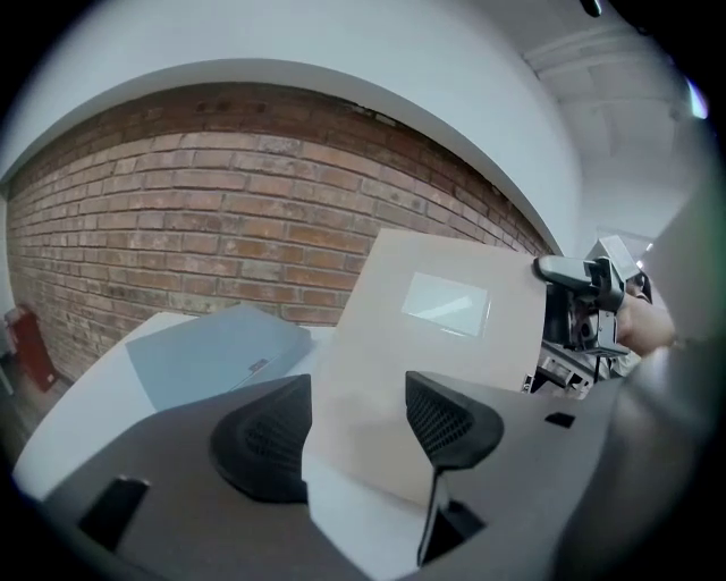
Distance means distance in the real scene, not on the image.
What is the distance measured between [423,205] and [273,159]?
0.484 m

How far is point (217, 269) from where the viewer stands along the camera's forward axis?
0.397 m

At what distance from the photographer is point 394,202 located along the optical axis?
0.499m

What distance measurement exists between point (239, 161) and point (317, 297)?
0.447m

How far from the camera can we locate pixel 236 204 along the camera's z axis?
368 millimetres

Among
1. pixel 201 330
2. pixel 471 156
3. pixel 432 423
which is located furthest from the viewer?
pixel 471 156

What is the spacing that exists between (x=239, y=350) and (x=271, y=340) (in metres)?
0.066

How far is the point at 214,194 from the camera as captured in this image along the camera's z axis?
1.112ft

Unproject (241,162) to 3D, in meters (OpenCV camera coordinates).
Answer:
(-0.307, -0.341, 0.336)

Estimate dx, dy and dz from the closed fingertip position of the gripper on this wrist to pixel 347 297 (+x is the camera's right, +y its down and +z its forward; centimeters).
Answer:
(-3.9, -3.2, 43.6)

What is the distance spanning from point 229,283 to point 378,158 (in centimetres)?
57.1

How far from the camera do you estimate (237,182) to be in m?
0.350

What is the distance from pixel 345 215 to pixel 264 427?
498 mm

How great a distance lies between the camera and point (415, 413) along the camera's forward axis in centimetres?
7.7

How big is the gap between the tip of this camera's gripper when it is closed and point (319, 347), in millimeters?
355

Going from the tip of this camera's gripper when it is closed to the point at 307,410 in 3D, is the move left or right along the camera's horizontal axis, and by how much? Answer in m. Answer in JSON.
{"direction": "left", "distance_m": 0.036}

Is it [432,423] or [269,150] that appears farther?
[269,150]

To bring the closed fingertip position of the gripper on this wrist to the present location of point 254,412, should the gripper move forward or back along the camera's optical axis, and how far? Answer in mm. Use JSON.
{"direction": "back", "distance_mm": 61}

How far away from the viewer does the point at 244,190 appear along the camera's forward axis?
363mm

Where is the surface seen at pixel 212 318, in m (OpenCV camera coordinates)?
(-0.339, 0.063, 0.329)

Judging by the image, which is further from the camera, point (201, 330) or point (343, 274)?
point (343, 274)

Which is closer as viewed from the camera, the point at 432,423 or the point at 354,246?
the point at 432,423

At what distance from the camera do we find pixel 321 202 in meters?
0.437

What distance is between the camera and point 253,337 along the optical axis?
0.310 metres

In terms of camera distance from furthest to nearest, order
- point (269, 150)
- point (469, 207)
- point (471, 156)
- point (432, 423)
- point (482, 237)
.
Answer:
point (482, 237) > point (469, 207) > point (471, 156) > point (269, 150) > point (432, 423)

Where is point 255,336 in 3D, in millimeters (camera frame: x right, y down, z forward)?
(-208, 93, 316)

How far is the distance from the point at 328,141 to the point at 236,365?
0.576 meters
